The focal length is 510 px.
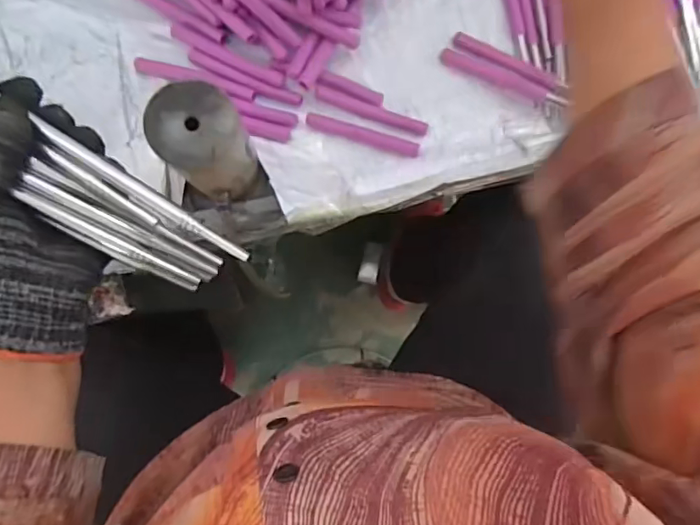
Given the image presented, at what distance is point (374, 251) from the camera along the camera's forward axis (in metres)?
0.985

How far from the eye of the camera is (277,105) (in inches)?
18.70

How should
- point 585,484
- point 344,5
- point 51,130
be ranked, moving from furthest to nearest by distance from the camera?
1. point 344,5
2. point 51,130
3. point 585,484

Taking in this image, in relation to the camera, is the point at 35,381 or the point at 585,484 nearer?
the point at 585,484

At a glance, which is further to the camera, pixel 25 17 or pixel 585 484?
pixel 25 17

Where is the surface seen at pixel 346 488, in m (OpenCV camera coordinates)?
(-0.001, 0.108, 0.250)

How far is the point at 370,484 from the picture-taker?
0.249 m

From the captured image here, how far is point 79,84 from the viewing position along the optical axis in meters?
0.481

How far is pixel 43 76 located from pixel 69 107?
3.4cm

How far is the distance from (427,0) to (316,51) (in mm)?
121

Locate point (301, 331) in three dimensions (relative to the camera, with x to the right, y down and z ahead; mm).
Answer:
(-90, 133, 1009)

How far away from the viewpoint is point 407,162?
0.471m

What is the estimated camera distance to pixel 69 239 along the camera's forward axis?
304 millimetres

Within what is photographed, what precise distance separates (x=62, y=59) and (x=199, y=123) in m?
0.216

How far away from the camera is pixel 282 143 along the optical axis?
18.42 inches

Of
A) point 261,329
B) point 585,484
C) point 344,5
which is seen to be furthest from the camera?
point 261,329

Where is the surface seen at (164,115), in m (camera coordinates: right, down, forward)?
(-0.122, -0.098, 0.352)

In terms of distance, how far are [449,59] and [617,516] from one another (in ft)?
1.363

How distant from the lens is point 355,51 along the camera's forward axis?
18.83 inches

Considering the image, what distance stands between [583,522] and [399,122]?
0.364 metres

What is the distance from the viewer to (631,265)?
265 millimetres

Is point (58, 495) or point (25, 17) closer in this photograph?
point (58, 495)

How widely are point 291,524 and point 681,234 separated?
0.770 ft
